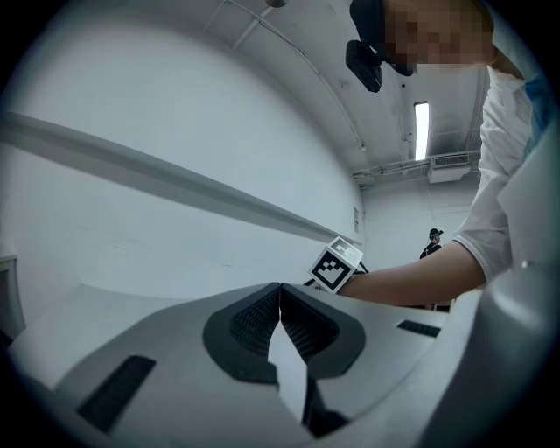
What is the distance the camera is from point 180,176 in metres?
0.65

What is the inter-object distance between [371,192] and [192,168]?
3.81 metres

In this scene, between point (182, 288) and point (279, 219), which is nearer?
point (182, 288)

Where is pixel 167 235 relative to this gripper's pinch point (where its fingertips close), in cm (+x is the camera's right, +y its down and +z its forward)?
(-63.7, 1.9, 50.8)

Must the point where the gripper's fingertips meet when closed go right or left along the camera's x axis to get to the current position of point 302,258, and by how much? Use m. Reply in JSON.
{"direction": "right", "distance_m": 0.254}

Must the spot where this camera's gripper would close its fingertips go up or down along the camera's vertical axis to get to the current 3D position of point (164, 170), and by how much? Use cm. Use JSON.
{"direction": "up", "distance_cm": 35.4}

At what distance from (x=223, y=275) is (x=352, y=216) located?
242.5cm

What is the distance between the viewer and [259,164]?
929 millimetres

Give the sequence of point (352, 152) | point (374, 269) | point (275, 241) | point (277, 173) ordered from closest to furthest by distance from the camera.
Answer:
point (277, 173)
point (275, 241)
point (352, 152)
point (374, 269)

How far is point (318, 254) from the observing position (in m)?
1.70

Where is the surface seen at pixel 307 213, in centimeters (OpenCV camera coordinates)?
(28.9, -9.3, 131.5)

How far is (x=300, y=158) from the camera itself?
1.30m

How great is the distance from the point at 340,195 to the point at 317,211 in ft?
2.89

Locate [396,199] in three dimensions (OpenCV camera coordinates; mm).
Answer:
(2846, -581, 2553)

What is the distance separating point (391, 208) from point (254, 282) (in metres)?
3.42

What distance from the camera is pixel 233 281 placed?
88.4 cm

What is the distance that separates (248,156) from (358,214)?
2.76 metres

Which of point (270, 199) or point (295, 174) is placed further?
point (295, 174)

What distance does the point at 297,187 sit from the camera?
1.22 meters

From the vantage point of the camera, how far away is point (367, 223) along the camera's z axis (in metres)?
2.98

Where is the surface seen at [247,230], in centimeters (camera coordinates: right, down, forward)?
(-24.3, 5.8, 99.5)

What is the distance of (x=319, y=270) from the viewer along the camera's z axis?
0.23 meters

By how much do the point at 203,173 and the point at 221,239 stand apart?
1.429 feet

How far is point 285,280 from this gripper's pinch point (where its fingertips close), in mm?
1252

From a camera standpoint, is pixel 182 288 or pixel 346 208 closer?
pixel 182 288

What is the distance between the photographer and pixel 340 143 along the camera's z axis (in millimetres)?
2001

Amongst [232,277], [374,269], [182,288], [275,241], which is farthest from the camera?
[374,269]
